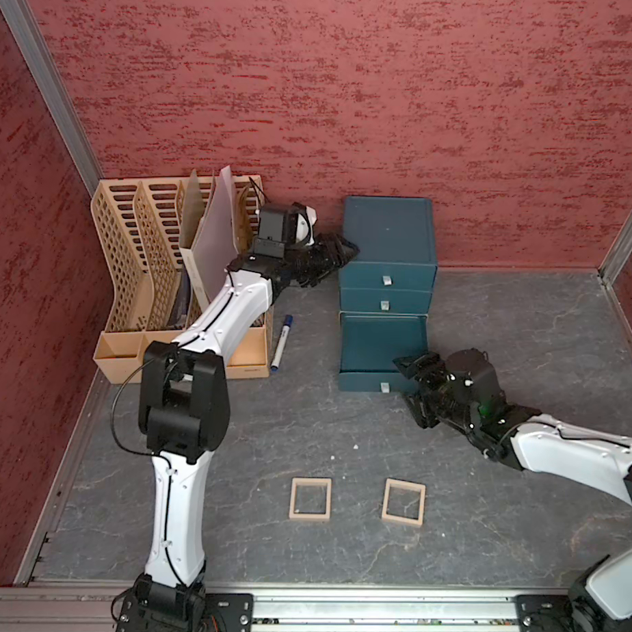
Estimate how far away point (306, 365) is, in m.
1.059
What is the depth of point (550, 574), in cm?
80.3
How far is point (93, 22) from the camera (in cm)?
83.0
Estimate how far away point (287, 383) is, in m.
1.032
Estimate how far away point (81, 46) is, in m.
0.865
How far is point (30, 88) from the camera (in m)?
0.870
